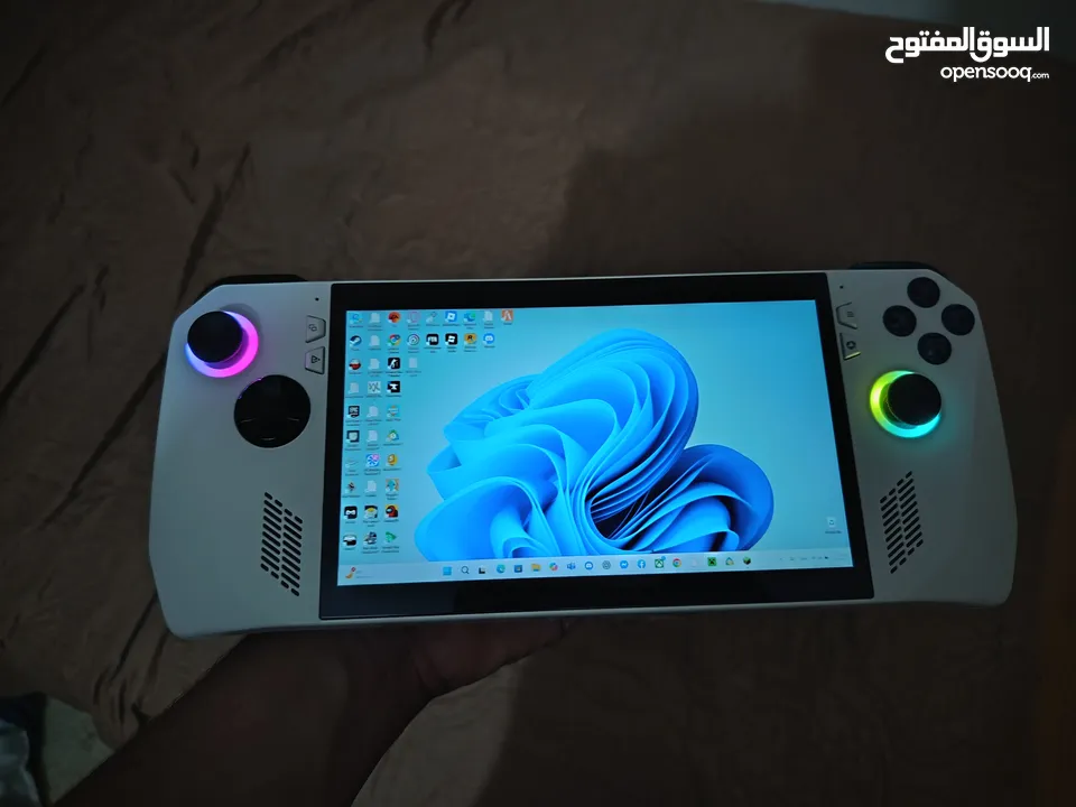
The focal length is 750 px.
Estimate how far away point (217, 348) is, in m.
0.236
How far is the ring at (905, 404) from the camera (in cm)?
24.0
